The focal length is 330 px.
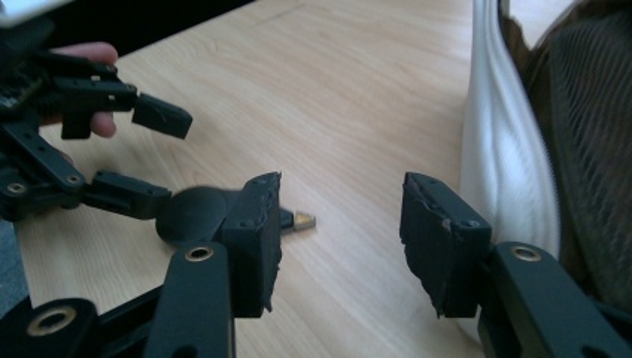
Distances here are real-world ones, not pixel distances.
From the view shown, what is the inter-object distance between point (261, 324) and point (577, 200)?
0.171m

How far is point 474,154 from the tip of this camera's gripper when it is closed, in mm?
55

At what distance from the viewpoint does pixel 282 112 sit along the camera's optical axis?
0.299 meters

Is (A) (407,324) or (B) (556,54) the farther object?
(B) (556,54)

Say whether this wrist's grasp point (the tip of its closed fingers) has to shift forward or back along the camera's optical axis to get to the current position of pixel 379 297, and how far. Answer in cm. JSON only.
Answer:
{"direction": "forward", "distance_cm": 6.6}

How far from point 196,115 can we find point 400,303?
247 millimetres

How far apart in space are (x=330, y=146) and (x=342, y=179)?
0.118 ft

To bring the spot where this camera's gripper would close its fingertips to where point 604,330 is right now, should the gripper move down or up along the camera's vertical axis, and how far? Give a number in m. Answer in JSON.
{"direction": "down", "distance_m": 0.017}

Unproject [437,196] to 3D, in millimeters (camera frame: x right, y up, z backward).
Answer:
(32, -5, -84)

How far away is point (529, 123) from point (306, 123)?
197 mm

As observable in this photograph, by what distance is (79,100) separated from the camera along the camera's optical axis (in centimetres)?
20.5

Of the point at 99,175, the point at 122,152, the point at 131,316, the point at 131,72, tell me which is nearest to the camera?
the point at 131,316

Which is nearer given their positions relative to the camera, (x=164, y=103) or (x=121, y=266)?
(x=121, y=266)

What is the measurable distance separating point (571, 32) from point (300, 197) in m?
0.205

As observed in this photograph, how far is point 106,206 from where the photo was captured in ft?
0.575

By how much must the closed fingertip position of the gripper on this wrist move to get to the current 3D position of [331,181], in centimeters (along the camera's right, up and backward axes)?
(0.3, 0.5, -12.5)

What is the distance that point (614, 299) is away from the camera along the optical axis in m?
0.130

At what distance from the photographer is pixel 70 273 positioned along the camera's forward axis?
0.210m

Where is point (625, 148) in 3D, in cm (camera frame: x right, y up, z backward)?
(14.3, 1.4, -14.9)

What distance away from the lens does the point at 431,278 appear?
81 mm

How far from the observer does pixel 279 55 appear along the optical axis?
1.215 ft

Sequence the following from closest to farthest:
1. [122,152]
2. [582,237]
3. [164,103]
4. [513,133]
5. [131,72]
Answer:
[513,133]
[582,237]
[164,103]
[122,152]
[131,72]

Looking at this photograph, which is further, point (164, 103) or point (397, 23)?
point (397, 23)

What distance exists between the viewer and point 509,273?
0.061 m

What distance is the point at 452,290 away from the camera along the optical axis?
0.074 meters

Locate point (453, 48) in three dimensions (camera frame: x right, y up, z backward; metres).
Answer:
(0.147, 0.138, -0.342)

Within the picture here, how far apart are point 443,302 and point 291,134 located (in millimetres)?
218
